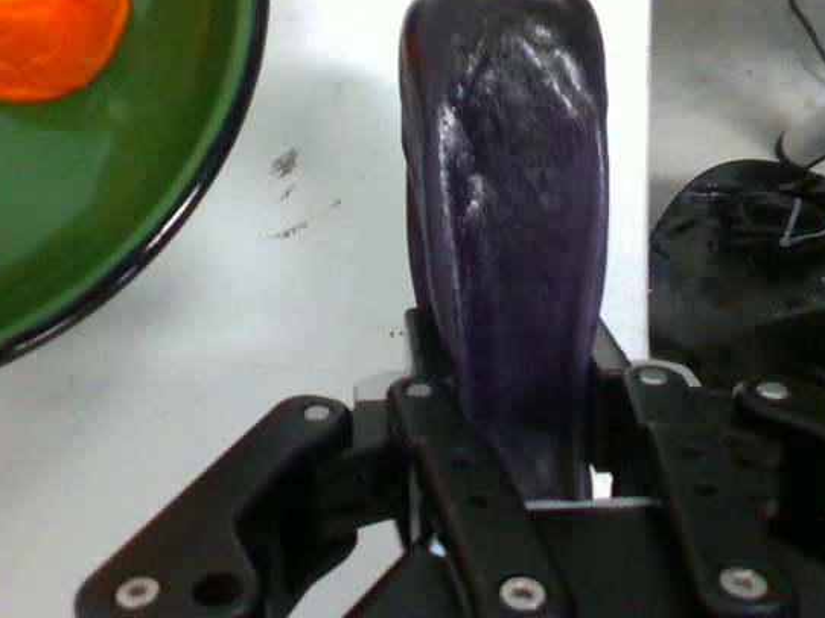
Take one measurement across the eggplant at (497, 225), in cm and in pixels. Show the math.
Real span ≈ 3.3 cm
Edges: (418, 227), (606, 224)
Span in the image = √((606 − 418)² + (227 − 224)²) = 188 px
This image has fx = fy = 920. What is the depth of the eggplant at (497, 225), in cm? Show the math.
Depth = focal length × real span ÷ span in the image = 920 × 3.3 ÷ 188 = 16.1 cm
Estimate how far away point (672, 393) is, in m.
0.147
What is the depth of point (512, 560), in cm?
9.9
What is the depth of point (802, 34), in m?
0.883
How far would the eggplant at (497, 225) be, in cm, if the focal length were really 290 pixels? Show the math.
Depth = focal length × real span ÷ span in the image = 290 × 3.3 ÷ 188 = 5.1 cm
